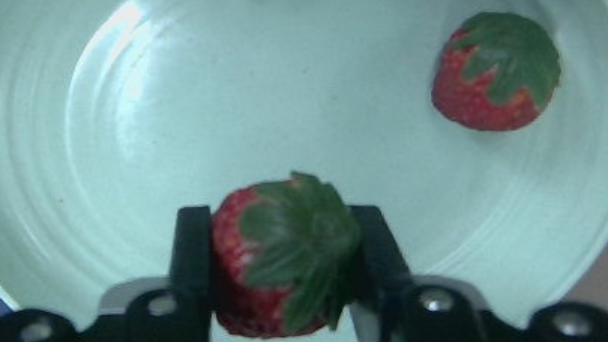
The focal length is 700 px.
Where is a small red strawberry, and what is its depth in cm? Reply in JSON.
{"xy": [497, 77], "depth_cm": 17.7}
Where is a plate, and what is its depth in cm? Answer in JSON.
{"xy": [234, 20], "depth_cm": 19.4}
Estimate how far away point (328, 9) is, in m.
0.193
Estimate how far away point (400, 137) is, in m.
0.216
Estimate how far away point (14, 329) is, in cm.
10.4
